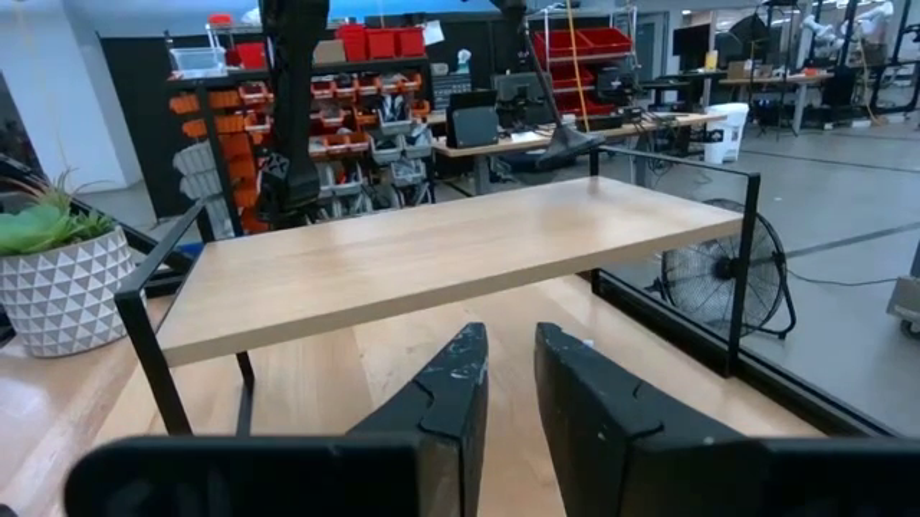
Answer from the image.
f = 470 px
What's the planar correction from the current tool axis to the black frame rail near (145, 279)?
17.5 centimeters left, 3.7 centimeters down

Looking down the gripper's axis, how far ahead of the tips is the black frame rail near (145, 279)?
12.4 centimeters

